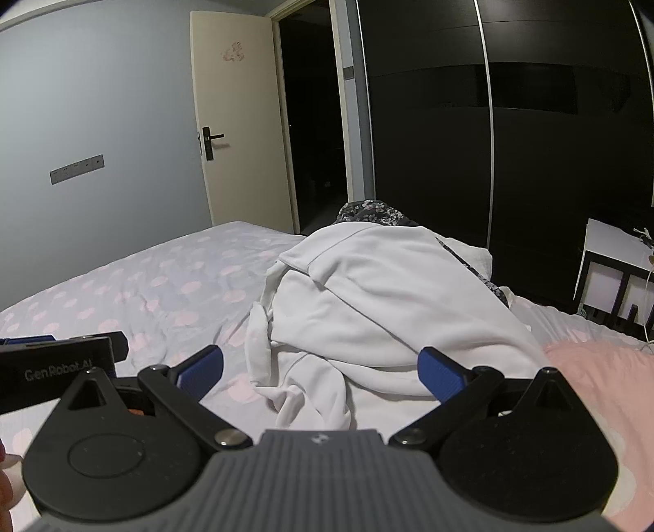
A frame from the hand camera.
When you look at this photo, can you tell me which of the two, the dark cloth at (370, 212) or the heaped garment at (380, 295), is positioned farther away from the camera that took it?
The more distant is the dark cloth.
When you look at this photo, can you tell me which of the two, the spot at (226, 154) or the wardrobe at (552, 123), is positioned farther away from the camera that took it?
The more distant is the spot at (226, 154).
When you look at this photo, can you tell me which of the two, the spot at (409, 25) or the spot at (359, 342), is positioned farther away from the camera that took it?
The more distant is the spot at (409, 25).
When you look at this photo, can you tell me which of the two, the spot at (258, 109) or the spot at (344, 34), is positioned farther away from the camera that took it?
The more distant is the spot at (258, 109).
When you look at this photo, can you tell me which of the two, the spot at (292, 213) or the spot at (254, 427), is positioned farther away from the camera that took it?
The more distant is the spot at (292, 213).
